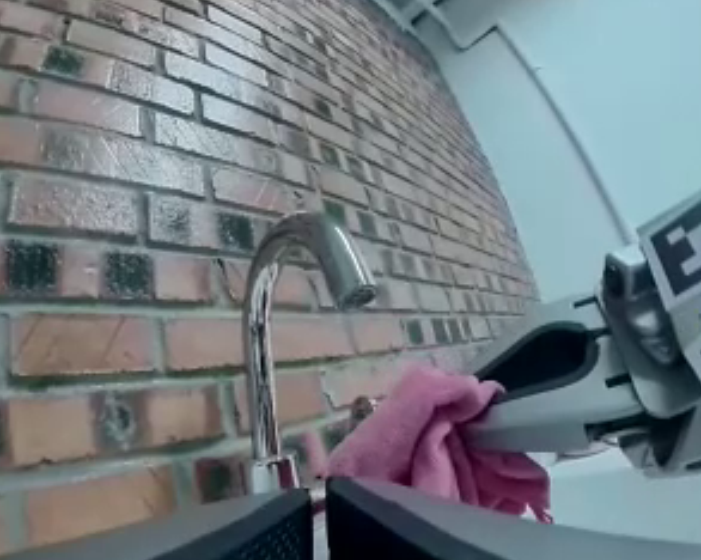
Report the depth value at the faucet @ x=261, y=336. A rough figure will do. 26 centimetres.
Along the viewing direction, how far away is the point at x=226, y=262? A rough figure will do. 36 centimetres.
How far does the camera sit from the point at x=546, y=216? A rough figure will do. 139 centimetres.
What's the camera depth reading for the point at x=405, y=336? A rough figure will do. 56 centimetres.
